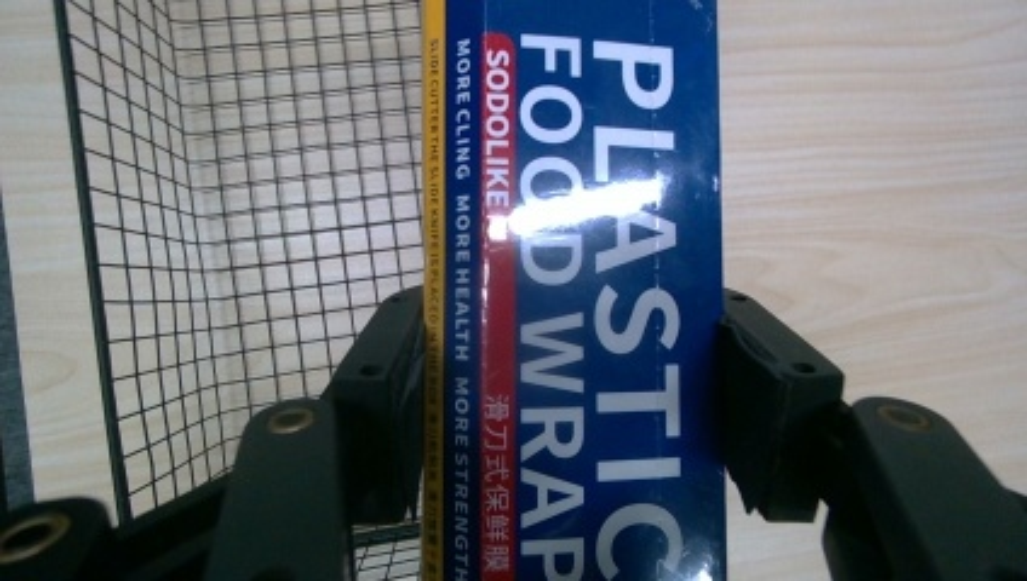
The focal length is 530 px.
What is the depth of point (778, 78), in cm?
27.2
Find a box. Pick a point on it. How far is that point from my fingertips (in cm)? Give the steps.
Where the fingertips would meet: at (558, 325), depth: about 11.4 cm
Box: at (575, 475), depth: about 8.3 cm
Ahead = object depth - fingertip depth = 8.3 - 11.4 = -3.1 cm
Right of the fingertips: about 0.0 cm
Down from the fingertips: about 2.2 cm
Straight-line distance = sqrt(ahead^2 + right^2 + down^2) = sqrt((-3.1)^2 + 0.0^2 + 2.2^2) = 3.8 cm
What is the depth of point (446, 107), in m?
0.087
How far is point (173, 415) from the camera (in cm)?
24.3
